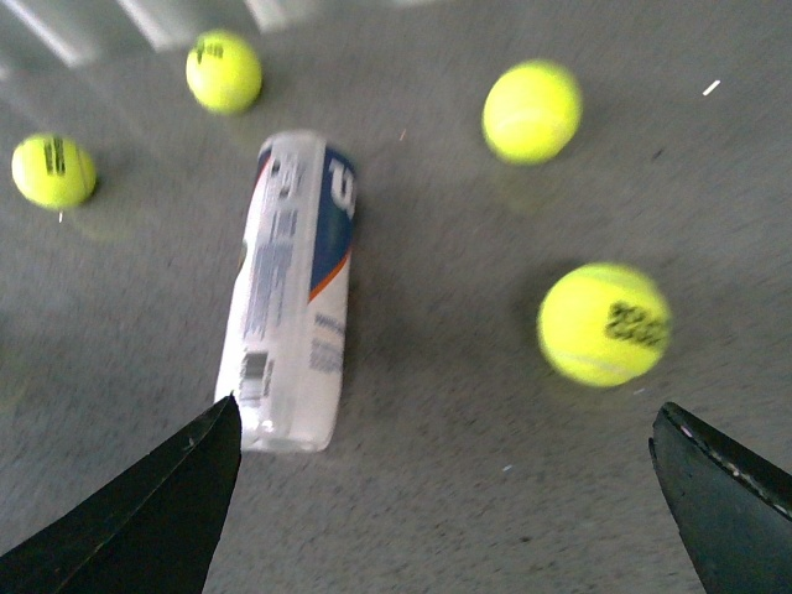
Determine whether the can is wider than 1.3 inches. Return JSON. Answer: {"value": true}
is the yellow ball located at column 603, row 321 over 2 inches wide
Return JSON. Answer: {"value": true}
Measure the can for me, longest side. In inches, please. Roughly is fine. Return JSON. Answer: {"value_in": 8}
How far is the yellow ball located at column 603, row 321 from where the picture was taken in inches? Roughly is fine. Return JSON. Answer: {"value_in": 10}
